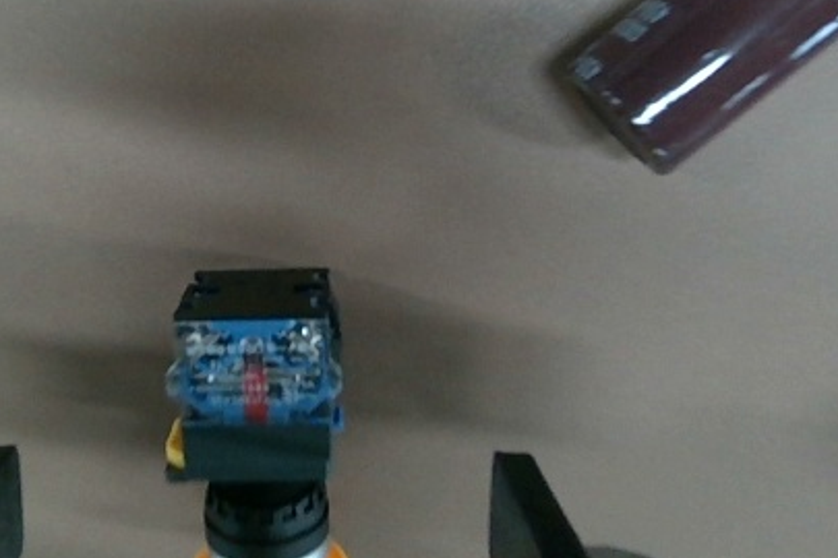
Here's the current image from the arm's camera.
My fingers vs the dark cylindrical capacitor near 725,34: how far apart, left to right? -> Right by 87 mm
